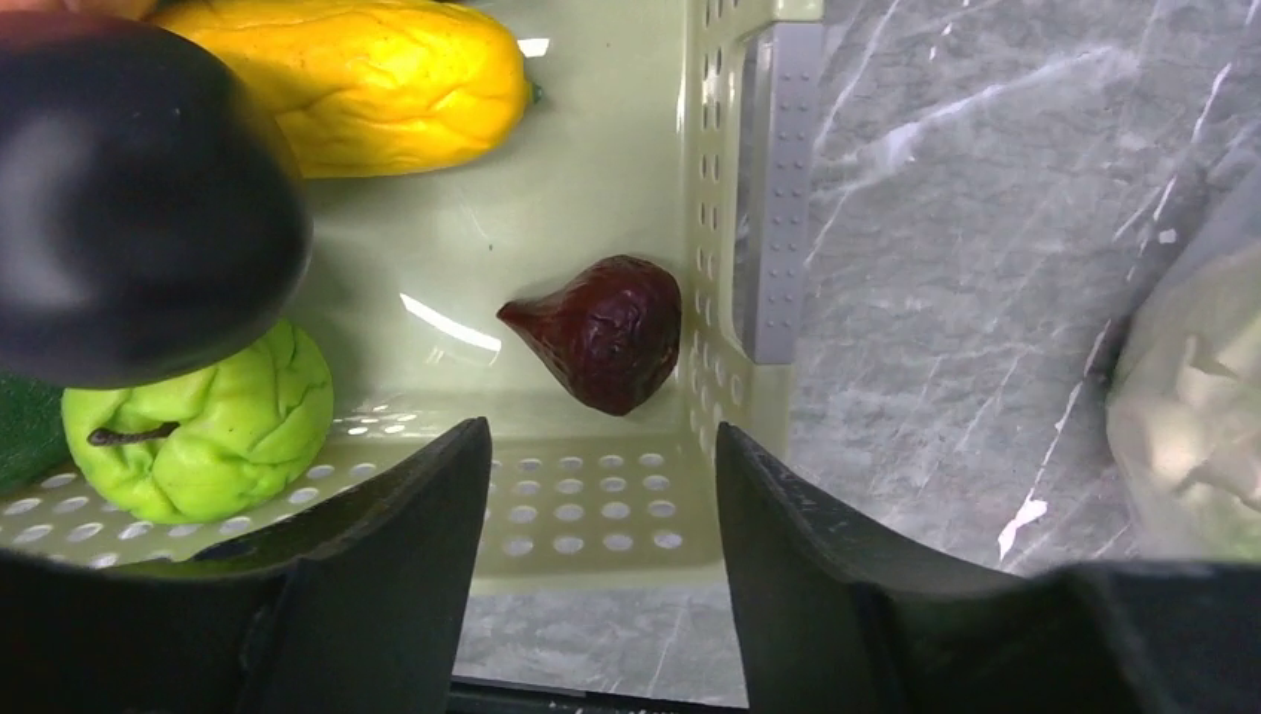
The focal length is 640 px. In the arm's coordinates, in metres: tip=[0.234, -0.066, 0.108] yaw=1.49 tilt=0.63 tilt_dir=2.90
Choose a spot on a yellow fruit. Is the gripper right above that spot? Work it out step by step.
Yellow fruit: pixel (387, 81)
Where the gripper would land: (590, 372)
Offset right in the image ≈ -0.052 m
Offset up in the image ≈ 0.082 m
Image right, in the arm's axes = (cos(yaw), sin(yaw)) = (cos(1.49), sin(1.49)) = (0.081, 0.997)
Image up, in the arm's axes = (-sin(yaw), cos(yaw)) = (-0.997, 0.081)
Move = offset right × image right + offset up × image up = -0.052 × (0.081, 0.997) + 0.082 × (-0.997, 0.081) = (-0.086, -0.045) m
Goal = tip + move = (0.234, -0.066) + (-0.086, -0.045) = (0.148, -0.111) m
Length of the move = √((-0.086)² + (-0.045)²) = 0.097 m
Lined up (within 0.02 m)? 0.097 ≥ 0.02, so no
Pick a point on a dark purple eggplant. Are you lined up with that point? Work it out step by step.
Dark purple eggplant: pixel (155, 222)
Where the gripper would land: (590, 372)
Offset right in the image ≈ -0.081 m
Offset up in the image ≈ 0.050 m
Image right, in the arm's axes = (cos(yaw), sin(yaw)) = (cos(1.49), sin(1.49)) = (0.081, 0.997)
Image up, in the arm's axes = (-sin(yaw), cos(yaw)) = (-0.997, 0.081)
Move = offset right × image right + offset up × image up = -0.081 × (0.081, 0.997) + 0.050 × (-0.997, 0.081) = (-0.056, -0.077) m
Goal = tip + move = (0.234, -0.066) + (-0.056, -0.077) = (0.178, -0.143) m
Length of the move = √((-0.056)² + (-0.077)²) = 0.095 m
Lined up (within 0.02 m)? 0.095 ≥ 0.02, so no
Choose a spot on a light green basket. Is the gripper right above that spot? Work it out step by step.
Light green basket: pixel (605, 182)
Where the gripper would land: (590, 372)
Offset right in the image ≈ 0.008 m
Offset up in the image ≈ 0.058 m
Image right, in the arm's axes = (cos(yaw), sin(yaw)) = (cos(1.49), sin(1.49)) = (0.081, 0.997)
Image up, in the arm's axes = (-sin(yaw), cos(yaw)) = (-0.997, 0.081)
Move = offset right × image right + offset up × image up = 0.008 × (0.081, 0.997) + 0.058 × (-0.997, 0.081) = (-0.057, 0.013) m
Goal = tip + move = (0.234, -0.066) + (-0.057, 0.013) = (0.177, -0.053) m
Length of the move = √((-0.057)² + 0.013²) = 0.058 m
Lined up (within 0.02 m)? 0.058 ≥ 0.02, so no
